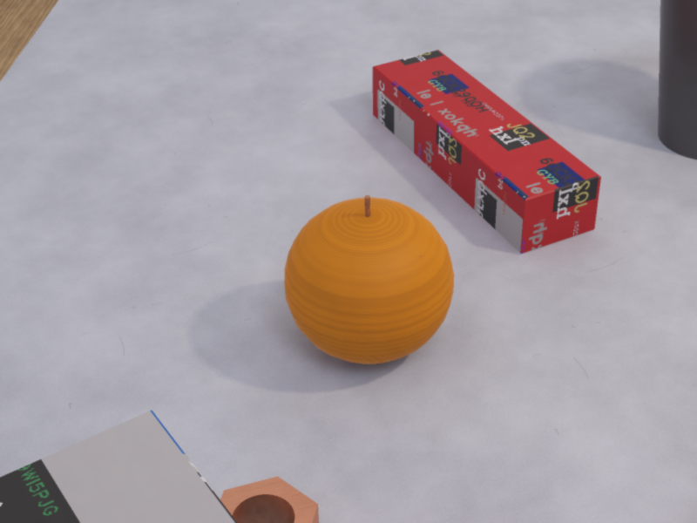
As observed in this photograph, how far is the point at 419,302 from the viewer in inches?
20.01

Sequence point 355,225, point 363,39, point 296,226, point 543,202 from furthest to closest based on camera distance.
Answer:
point 363,39
point 296,226
point 543,202
point 355,225

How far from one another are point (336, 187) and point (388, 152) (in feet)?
0.16

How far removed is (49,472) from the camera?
28.7cm

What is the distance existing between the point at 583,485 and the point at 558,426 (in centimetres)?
3.5

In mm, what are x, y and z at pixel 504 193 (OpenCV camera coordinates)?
(83, -36, 612)

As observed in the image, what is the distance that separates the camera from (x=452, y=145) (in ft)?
2.13

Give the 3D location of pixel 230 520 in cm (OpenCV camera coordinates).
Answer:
(-2.8, 6.2, 27.3)

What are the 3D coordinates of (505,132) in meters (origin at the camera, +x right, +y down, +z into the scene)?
(0.088, -0.073, 0.648)

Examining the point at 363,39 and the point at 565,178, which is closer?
the point at 565,178

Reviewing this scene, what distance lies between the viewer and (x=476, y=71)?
783mm

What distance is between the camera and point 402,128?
2.308ft

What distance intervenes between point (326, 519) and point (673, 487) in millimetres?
146

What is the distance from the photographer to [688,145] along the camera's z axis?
68.2cm

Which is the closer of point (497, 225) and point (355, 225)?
point (355, 225)

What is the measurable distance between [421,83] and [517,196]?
5.13 inches

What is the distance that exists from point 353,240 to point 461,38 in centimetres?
35.9

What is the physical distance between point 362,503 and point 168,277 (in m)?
0.19

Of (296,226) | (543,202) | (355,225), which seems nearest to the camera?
(355,225)

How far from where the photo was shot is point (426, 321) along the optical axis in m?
0.52

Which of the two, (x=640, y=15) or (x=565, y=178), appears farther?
(x=640, y=15)

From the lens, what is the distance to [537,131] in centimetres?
64.8

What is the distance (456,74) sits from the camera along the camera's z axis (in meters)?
0.70
